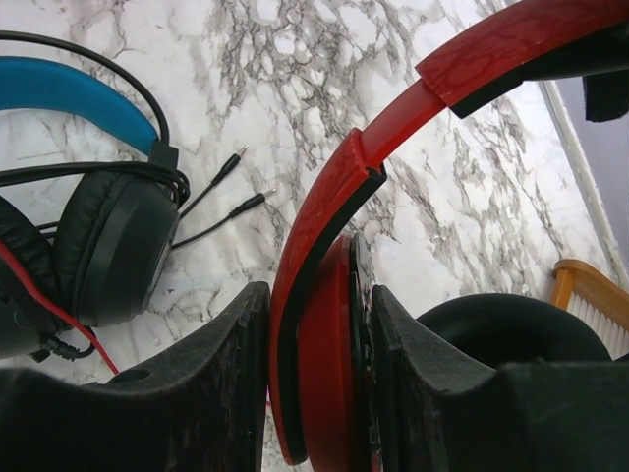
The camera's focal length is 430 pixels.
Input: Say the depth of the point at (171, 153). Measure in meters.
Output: From the lens, the point at (171, 153) is about 0.307 m away.
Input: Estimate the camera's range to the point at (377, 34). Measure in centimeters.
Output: The point at (377, 34) is at a depth of 47.9 cm.
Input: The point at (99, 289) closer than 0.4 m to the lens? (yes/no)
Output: yes
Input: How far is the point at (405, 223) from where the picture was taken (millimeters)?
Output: Along the camera's viewing axis, the point at (405, 223) is 420 mm out.
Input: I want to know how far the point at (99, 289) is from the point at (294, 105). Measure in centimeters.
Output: The Euclidean distance from the point at (99, 289) to the point at (294, 105) measures 25.6 cm.
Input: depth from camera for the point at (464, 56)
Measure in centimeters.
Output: Along the camera's viewing axis, the point at (464, 56) is 8.3 cm out.
